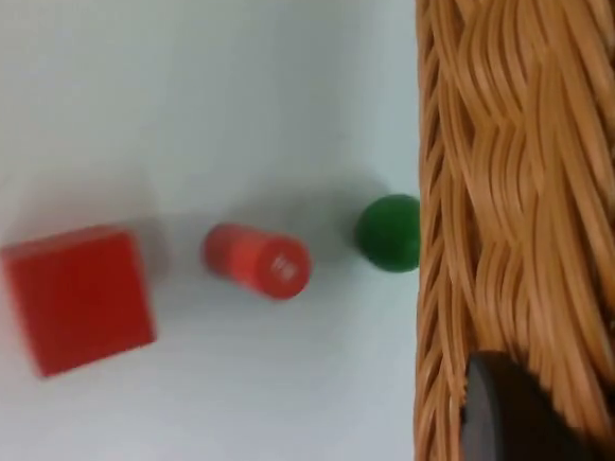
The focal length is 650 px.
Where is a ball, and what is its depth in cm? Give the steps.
Location: (389, 231)
Opposite edges: (386, 196), (386, 270)
Span in pixels = 270 - 196 = 74 px
Physical span ~ 4.1 cm
Distance from the camera = focal length * physical span / span in pixels = 650 * 4.1 / 74 = 36.0 cm
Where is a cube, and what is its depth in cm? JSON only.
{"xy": [75, 297], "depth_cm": 25.6}
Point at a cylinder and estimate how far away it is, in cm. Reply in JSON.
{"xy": [256, 260], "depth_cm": 27.8}
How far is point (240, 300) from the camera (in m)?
0.35
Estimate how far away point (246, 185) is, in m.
0.35
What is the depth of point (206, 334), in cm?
34.3
